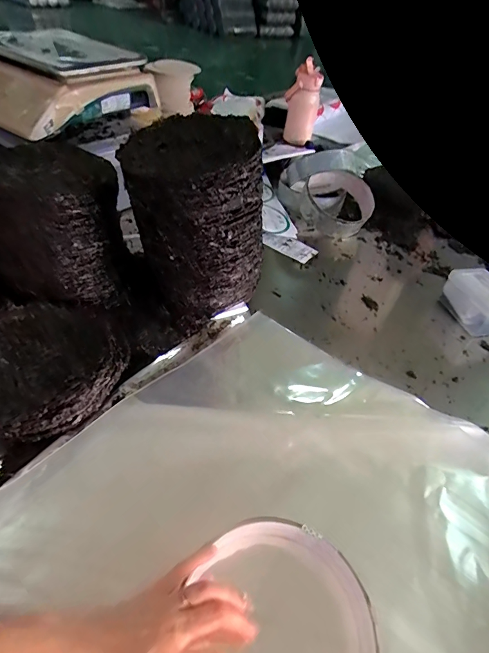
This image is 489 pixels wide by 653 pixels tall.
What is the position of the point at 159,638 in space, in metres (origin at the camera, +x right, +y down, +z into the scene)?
(-0.068, 0.251, 0.313)

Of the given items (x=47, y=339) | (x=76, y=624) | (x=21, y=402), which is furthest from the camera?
(x=47, y=339)

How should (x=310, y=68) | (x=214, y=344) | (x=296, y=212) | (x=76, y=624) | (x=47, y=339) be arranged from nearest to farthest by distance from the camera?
(x=76, y=624) → (x=47, y=339) → (x=214, y=344) → (x=296, y=212) → (x=310, y=68)

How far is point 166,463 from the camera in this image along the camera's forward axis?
48.3 centimetres

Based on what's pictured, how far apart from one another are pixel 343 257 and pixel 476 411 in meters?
0.435

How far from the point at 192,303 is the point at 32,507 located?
0.361 metres

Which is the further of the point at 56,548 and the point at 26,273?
the point at 26,273

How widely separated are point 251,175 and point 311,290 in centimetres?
32.5

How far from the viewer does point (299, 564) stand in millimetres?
431

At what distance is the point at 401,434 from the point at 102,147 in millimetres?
765

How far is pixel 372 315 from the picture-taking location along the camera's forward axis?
0.768 metres

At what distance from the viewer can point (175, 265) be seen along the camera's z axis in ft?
1.922

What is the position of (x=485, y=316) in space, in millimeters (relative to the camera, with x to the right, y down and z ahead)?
(455, -19, 735)

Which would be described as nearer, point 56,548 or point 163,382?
point 56,548

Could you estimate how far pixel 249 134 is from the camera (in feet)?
1.801

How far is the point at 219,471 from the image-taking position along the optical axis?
1.596ft

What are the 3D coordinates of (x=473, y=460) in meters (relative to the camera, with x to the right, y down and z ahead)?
(0.309, 0.181, 0.527)

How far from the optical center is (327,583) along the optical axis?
0.417 meters

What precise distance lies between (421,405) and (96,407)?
46.4cm

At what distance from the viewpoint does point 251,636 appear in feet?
1.141

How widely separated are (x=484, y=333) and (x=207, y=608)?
2.295 feet

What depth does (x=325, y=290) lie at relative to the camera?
2.640ft

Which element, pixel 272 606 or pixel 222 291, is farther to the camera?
pixel 222 291
